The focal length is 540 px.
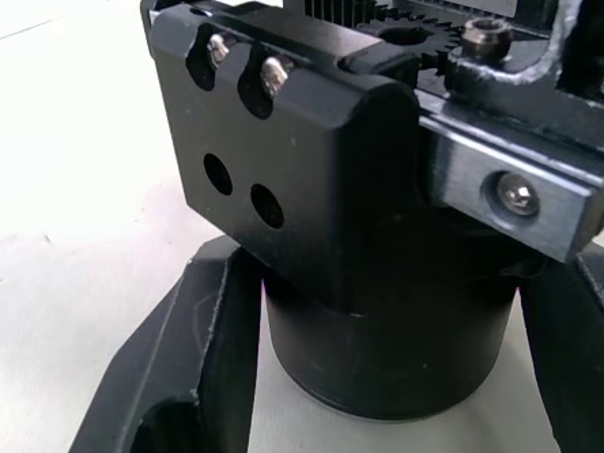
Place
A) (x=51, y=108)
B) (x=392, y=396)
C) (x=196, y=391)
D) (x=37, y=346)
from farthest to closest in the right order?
1. (x=51, y=108)
2. (x=37, y=346)
3. (x=392, y=396)
4. (x=196, y=391)

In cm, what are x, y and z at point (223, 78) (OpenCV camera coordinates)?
(-0.9, -1.8, 6.4)

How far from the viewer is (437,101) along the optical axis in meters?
0.06

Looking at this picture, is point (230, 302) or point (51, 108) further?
point (51, 108)

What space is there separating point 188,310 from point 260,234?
13mm

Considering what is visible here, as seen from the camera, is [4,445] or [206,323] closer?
[206,323]

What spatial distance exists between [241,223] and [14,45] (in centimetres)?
22.8

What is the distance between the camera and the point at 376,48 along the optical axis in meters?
0.06

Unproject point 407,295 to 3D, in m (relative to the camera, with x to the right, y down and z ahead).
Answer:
(0.014, 0.009, 0.071)

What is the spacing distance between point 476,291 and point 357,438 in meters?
0.04

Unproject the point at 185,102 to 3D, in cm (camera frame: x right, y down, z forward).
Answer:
(-1.5, -1.7, 7.2)

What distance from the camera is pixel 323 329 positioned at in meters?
0.08

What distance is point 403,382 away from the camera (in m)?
0.09

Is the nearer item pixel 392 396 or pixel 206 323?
pixel 206 323

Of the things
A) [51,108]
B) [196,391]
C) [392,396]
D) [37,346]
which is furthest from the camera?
[51,108]

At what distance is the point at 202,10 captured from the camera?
70mm

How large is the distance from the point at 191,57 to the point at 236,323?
3.5 cm

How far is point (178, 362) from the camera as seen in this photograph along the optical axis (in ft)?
0.21

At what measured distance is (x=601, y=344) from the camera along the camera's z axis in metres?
0.06

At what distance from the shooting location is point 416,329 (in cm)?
7.8

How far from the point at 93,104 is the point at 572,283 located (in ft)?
0.59

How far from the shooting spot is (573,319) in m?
0.07

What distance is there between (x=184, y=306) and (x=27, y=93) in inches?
6.92
